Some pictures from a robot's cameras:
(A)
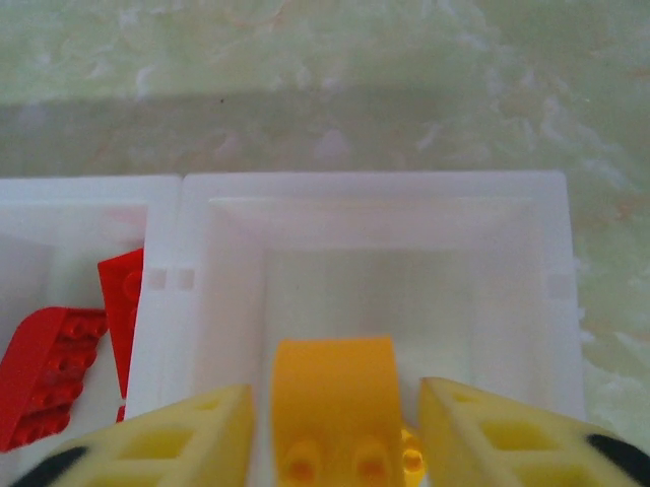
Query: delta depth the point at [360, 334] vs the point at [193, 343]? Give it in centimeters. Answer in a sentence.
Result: Along the optical axis, the point at [360, 334] lies beyond the point at [193, 343] by 6.9 centimetres.
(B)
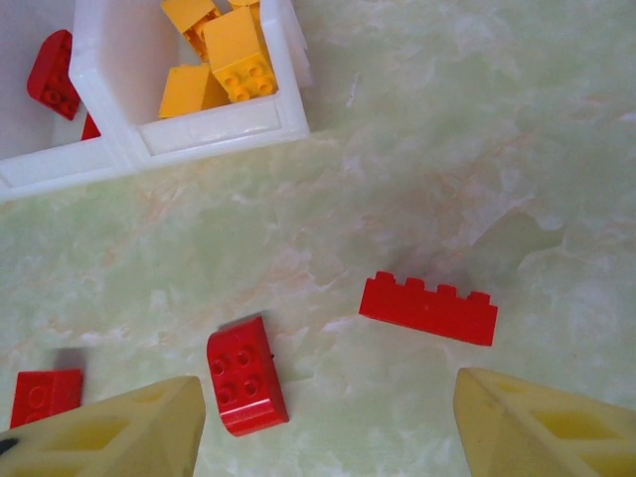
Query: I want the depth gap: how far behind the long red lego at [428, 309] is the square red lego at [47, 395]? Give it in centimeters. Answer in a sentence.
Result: Taking the long red lego at [428, 309] as the reference, the square red lego at [47, 395] is farther away by 5.5 centimetres.
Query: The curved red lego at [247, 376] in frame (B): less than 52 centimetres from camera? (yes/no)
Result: yes
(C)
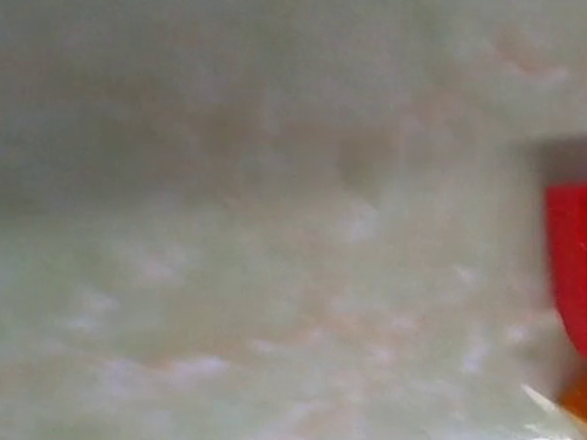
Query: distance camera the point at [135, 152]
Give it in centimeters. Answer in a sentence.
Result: From the lens, the point at [135, 152] is about 19.5 centimetres away.
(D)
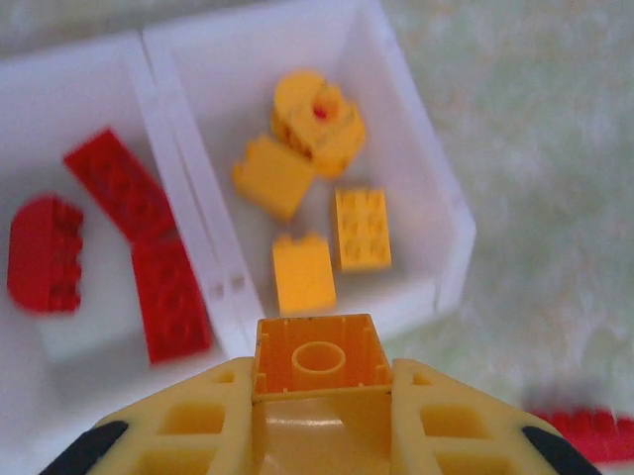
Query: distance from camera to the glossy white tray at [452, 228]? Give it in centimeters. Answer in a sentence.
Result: Measured from the camera, the glossy white tray at [452, 228] is 19.2 centimetres away.
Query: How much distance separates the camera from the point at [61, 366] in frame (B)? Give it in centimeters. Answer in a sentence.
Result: The depth at the point at [61, 366] in frame (B) is 27.0 centimetres.
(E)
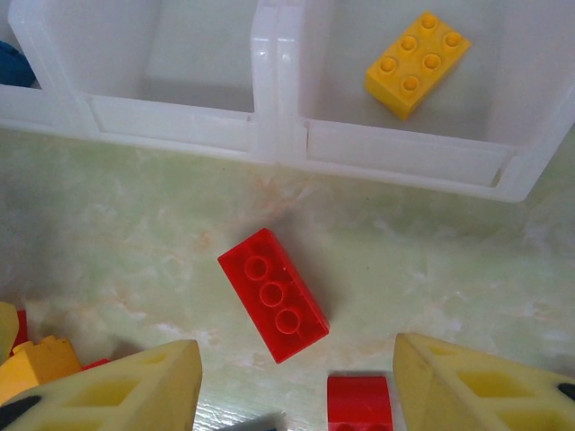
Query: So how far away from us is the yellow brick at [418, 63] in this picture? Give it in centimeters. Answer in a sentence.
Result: The range from the camera to the yellow brick at [418, 63] is 18.5 centimetres.
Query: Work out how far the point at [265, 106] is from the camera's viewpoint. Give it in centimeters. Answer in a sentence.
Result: The camera sees the point at [265, 106] at a depth of 16.3 centimetres.
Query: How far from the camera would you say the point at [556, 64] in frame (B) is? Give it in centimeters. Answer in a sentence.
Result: From where the picture was taken, the point at [556, 64] in frame (B) is about 23.3 centimetres away.
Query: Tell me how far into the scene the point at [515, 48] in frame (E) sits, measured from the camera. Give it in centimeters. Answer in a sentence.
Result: The point at [515, 48] in frame (E) lies at roughly 18.0 centimetres from the camera.
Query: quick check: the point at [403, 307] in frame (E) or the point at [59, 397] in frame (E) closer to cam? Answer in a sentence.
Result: Comparing the point at [403, 307] in frame (E) and the point at [59, 397] in frame (E), the smaller distance from the camera belongs to the point at [59, 397] in frame (E).
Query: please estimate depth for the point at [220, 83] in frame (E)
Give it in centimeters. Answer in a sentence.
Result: Relative to the camera, the point at [220, 83] in frame (E) sits at a depth of 22.6 centimetres.
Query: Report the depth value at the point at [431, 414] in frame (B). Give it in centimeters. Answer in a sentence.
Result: The estimated depth of the point at [431, 414] in frame (B) from the camera is 20.4 centimetres.
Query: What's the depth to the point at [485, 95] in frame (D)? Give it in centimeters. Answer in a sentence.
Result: The estimated depth of the point at [485, 95] in frame (D) from the camera is 29.5 centimetres.
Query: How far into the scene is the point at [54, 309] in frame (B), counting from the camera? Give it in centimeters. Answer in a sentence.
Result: In camera coordinates, the point at [54, 309] in frame (B) has a depth of 28.4 centimetres.
